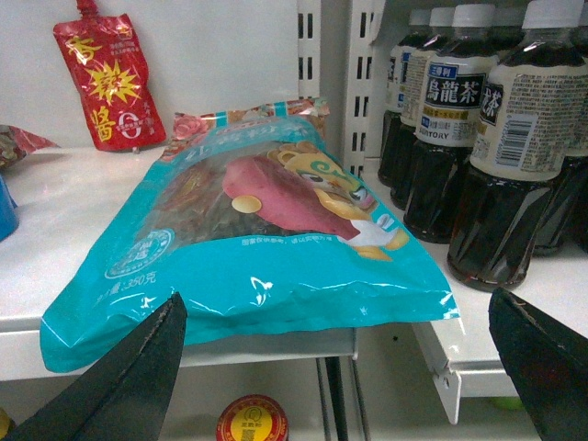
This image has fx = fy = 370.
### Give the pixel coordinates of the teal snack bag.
(248, 248)

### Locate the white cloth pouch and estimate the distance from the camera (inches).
Not in frame.

